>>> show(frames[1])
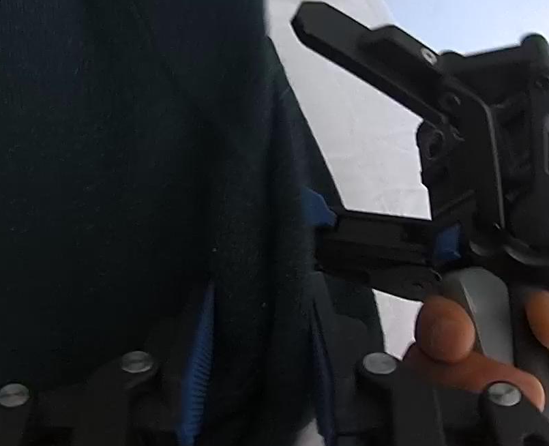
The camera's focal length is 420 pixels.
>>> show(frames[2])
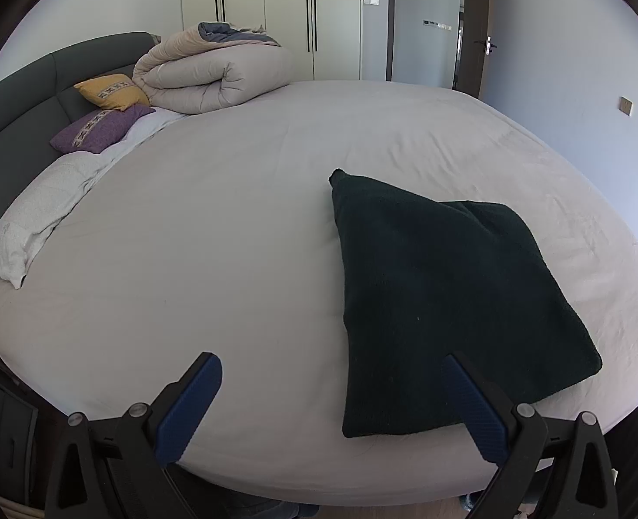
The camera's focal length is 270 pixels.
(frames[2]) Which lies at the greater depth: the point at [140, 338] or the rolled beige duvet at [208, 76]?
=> rolled beige duvet at [208, 76]
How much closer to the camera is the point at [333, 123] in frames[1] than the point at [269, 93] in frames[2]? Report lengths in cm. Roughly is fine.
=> 77
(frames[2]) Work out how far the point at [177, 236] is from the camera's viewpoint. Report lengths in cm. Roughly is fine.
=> 34
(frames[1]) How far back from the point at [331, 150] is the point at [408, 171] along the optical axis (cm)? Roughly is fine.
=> 6
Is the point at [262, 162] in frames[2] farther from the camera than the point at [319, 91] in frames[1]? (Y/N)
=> Y.
